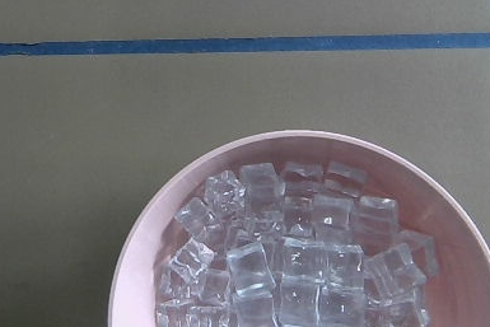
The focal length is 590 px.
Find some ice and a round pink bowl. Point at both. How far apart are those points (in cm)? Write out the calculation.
Ice: pixel (251, 276), depth ≈ 34.7 cm
Round pink bowl: pixel (466, 298), depth ≈ 32.1 cm
Gap in the image plane ≈ 11.5 cm
Depth gap = 34.7 − 32.1 = 2.6 cm
Distance = √(gap in the image plane² + depth gap²) = √(11.5² + 2.6²) = 11.8 cm
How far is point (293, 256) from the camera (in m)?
0.34
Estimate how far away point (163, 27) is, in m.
0.43
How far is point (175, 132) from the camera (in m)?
0.42
